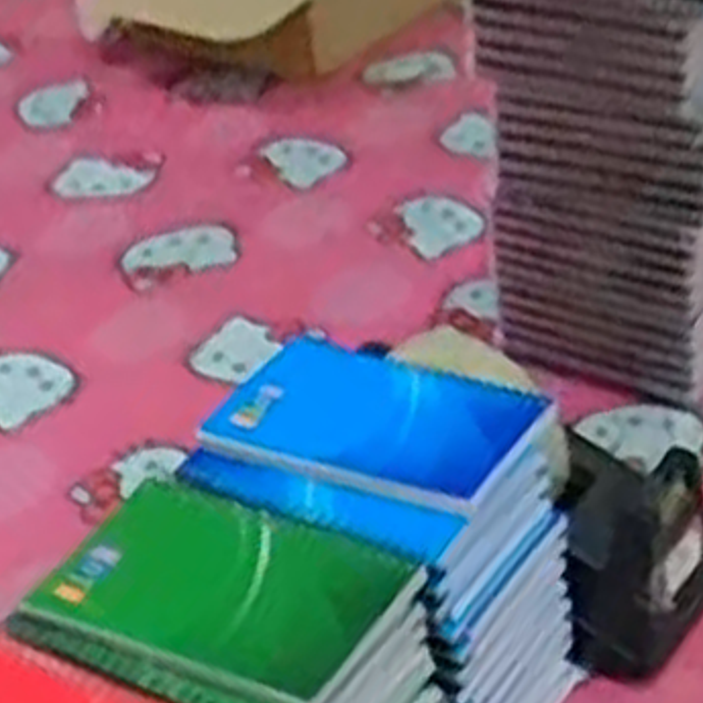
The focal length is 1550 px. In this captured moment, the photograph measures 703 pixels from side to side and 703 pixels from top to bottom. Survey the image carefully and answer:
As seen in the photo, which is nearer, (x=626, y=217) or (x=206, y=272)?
(x=626, y=217)

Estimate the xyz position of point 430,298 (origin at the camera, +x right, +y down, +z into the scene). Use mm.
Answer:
(51, -33, 997)

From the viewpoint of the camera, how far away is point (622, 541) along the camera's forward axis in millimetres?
677

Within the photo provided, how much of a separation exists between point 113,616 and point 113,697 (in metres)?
0.04

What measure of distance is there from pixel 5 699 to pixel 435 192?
0.66 m

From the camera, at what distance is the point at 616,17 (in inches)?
30.28

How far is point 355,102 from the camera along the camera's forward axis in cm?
126.8

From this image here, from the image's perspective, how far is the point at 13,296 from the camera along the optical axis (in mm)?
1074

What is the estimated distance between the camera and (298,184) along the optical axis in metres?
1.18

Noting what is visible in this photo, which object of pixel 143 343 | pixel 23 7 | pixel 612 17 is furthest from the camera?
pixel 23 7

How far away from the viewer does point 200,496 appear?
630 mm

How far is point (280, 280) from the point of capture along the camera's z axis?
1050 millimetres

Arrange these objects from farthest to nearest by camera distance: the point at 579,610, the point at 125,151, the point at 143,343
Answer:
1. the point at 125,151
2. the point at 143,343
3. the point at 579,610

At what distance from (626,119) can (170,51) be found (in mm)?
612

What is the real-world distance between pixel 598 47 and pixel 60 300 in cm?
43.4

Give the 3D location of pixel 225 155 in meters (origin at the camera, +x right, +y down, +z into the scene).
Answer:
(-0.095, -0.149, 1.226)

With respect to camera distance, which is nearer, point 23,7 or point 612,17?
point 612,17

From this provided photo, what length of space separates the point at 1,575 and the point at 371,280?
12.91 inches

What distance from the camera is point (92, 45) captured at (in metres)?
1.40

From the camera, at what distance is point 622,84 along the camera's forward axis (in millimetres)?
789

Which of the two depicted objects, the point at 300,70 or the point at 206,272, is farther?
the point at 300,70

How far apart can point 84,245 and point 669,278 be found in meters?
0.46

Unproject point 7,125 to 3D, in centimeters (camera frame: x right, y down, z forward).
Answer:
(-27.4, -17.9, 130.5)
